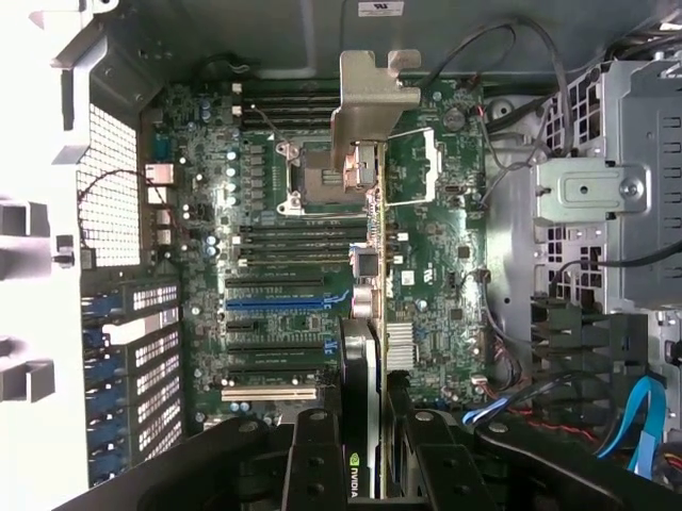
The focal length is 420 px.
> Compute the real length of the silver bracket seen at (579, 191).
About 87 mm
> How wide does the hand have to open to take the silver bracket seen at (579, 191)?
About 48 mm
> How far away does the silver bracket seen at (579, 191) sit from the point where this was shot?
About 314 mm
